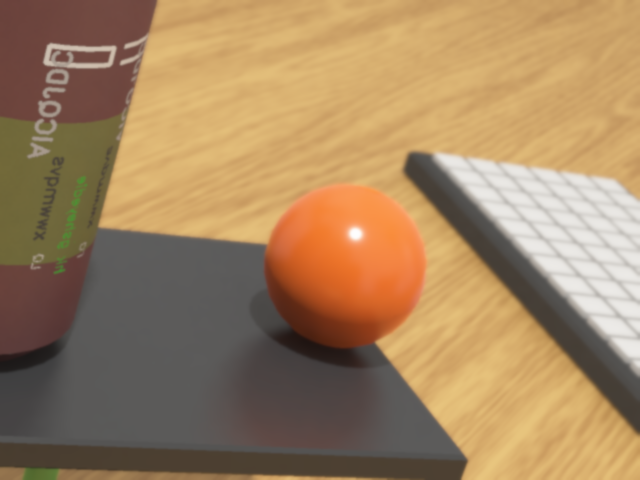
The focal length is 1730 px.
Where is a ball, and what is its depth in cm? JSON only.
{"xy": [345, 266], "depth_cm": 43.3}
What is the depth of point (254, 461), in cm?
39.9
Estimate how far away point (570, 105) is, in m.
1.110
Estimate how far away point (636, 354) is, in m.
0.717
